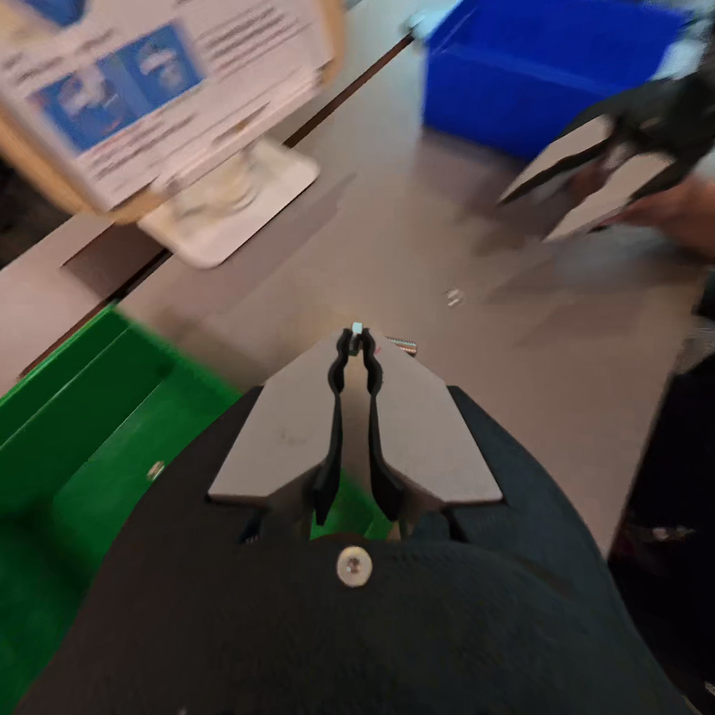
Tell me the distance from the viewpoint to the surface at column 687, row 678. Answer: 320 mm
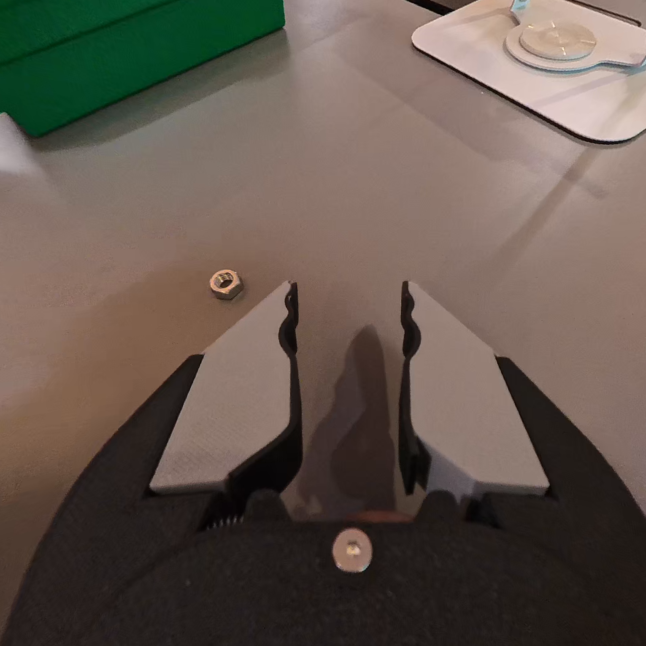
Tell me the distance from the viewpoint to the white stand at column 568, row 65. Answer: 263 mm
